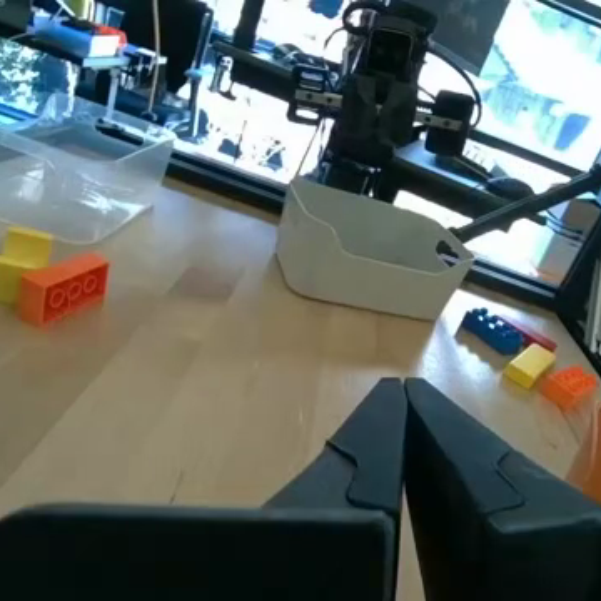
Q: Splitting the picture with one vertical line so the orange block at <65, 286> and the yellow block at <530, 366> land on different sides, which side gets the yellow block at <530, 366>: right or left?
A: right
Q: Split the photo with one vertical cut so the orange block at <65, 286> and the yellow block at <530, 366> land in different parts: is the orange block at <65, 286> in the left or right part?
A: left
